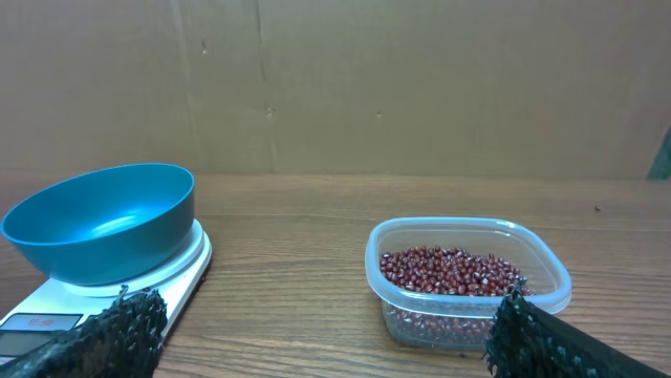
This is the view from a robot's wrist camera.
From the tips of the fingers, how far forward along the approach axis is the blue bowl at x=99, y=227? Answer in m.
0.268
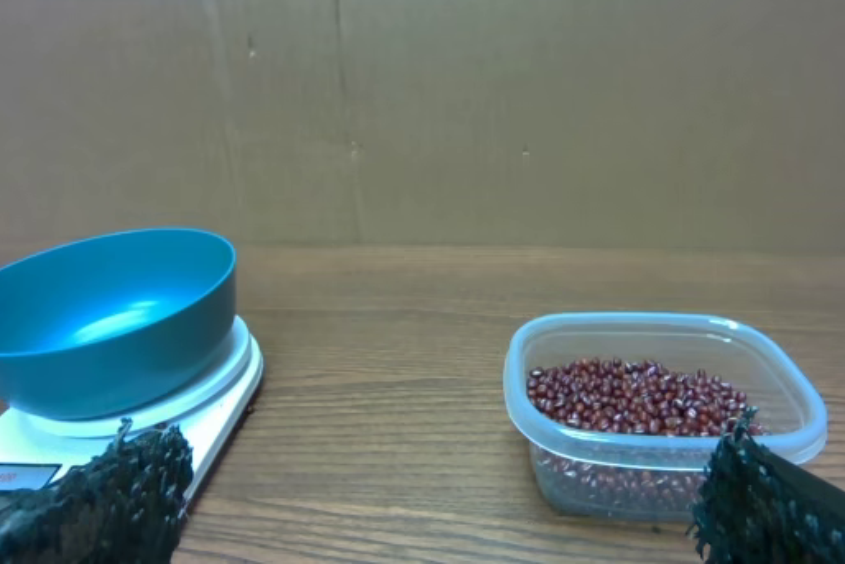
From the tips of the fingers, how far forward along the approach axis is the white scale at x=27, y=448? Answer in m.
0.172
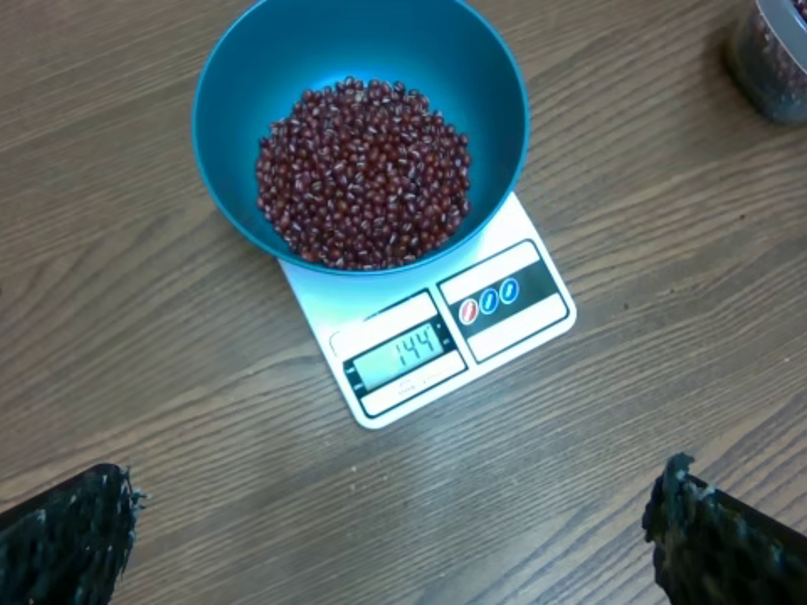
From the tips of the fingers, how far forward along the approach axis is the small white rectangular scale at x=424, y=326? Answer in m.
0.223
